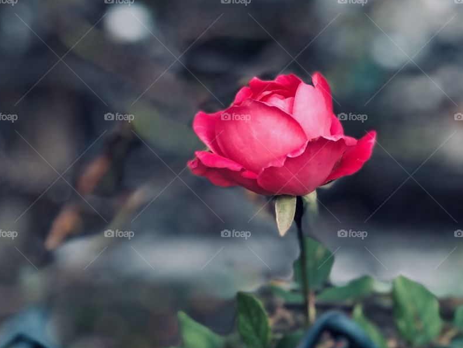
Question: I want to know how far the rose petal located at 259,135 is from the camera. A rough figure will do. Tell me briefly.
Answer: Maybe 14 inches.

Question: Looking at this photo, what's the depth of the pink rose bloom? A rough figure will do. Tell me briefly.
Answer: Depth: 14 inches.

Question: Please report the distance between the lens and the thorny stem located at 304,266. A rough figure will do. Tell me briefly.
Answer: 15 inches from the camera.

